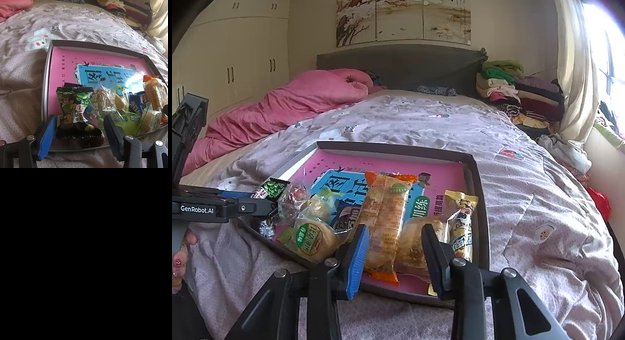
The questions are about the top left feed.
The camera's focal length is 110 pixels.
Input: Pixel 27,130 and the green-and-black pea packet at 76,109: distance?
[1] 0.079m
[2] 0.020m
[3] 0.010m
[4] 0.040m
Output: [1]
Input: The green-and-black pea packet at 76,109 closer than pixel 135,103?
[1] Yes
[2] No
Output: [1]
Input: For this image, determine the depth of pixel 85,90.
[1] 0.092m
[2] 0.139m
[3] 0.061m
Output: [2]
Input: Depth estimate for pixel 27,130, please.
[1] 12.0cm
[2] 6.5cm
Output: [1]
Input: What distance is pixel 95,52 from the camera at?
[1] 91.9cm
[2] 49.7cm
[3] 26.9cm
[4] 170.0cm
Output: [3]
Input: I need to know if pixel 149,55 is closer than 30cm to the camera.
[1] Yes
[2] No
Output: [2]
